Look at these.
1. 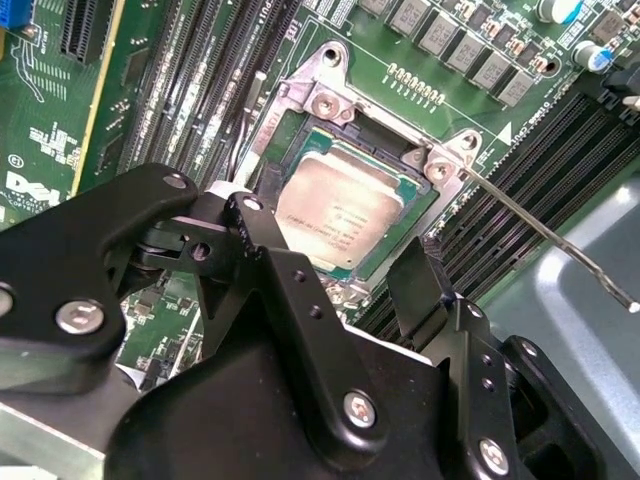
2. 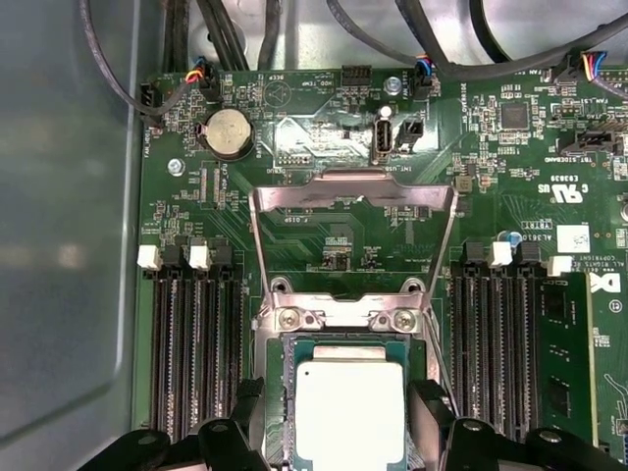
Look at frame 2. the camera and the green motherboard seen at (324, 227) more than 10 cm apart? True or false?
True
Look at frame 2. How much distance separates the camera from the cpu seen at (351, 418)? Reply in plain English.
Depth: 14.8 cm.
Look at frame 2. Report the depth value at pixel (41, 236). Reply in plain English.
Around 11.7 cm.
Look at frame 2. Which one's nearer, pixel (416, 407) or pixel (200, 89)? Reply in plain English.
Pixel (416, 407) is nearer.
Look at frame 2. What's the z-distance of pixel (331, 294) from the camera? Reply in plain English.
Maybe 15.9 cm.
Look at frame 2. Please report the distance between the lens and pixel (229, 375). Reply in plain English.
16.1 cm from the camera.
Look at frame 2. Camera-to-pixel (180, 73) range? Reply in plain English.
Pixel (180, 73) sits about 17.4 cm away.
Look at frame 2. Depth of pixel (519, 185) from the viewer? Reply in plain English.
I'd estimate 16.3 cm.
